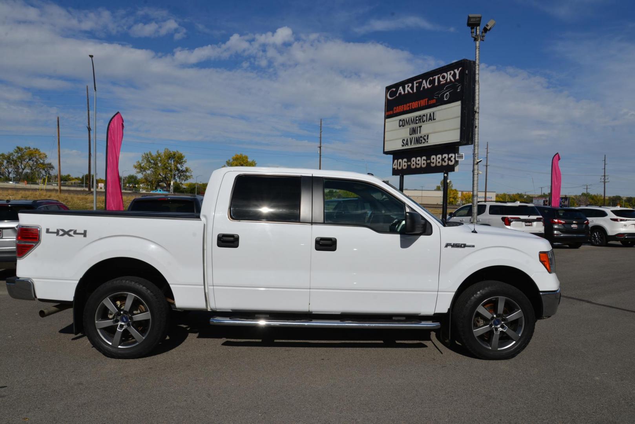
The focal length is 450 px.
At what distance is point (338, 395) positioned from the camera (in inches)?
152

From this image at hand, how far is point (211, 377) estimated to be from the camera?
13.9 ft

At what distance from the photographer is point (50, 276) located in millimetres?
4590

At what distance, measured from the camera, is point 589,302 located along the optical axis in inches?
305

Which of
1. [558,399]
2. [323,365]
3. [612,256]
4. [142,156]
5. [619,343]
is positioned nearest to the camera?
[558,399]

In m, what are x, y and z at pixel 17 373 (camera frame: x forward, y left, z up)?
(4.21, 2.80, -1.50)

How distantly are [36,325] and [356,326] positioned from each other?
4.20m

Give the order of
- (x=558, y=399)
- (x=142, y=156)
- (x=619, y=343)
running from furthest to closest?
(x=142, y=156) → (x=619, y=343) → (x=558, y=399)

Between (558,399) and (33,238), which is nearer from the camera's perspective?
(558,399)

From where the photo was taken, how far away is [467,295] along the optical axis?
4684 millimetres

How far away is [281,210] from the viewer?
4.64 m

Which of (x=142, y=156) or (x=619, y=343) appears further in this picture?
(x=142, y=156)

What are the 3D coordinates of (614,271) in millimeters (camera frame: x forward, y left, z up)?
(11617, -7644, -1519)

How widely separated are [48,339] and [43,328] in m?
0.54

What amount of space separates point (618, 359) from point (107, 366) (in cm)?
532

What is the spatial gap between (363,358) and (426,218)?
1626mm

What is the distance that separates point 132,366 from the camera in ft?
14.7

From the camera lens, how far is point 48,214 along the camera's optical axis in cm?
461

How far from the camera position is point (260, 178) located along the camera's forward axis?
4762mm

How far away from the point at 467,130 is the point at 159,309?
12012mm

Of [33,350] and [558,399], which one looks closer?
[558,399]

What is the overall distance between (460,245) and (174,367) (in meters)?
3.13

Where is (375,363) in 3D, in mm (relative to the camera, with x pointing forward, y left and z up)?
(4641, -595, -1558)
